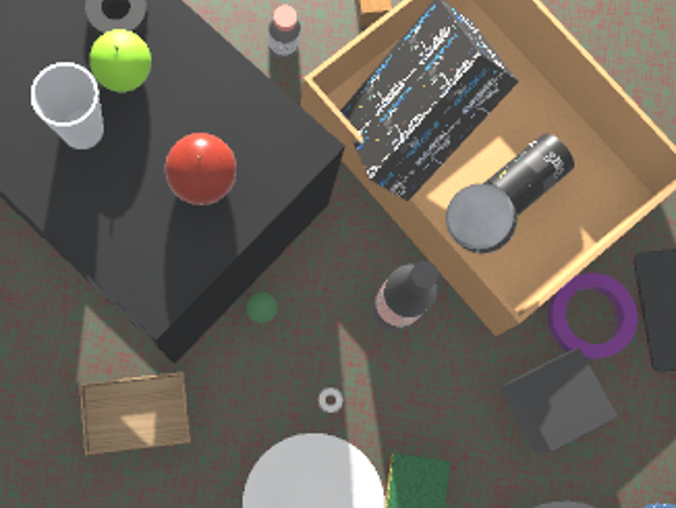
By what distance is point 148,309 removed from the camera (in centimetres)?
102.6

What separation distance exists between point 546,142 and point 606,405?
34.6 cm

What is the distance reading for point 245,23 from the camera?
1.368 metres

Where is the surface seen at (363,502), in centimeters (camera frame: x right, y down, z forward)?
(3.2, 31.3, 123.6)

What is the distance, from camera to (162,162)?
106.1cm

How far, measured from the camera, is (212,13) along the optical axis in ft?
4.487

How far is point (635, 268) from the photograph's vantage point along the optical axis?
1.336 meters

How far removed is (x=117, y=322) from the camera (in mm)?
1267

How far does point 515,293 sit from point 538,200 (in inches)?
5.23

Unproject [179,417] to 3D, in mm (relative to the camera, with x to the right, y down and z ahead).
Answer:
(-203, 209, 1245)

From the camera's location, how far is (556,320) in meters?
1.292

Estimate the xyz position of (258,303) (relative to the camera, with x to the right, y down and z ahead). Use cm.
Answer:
(-10.2, 6.3, 124.8)

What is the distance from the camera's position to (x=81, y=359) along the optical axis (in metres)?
1.253

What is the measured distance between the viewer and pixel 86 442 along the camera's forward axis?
3.968 ft
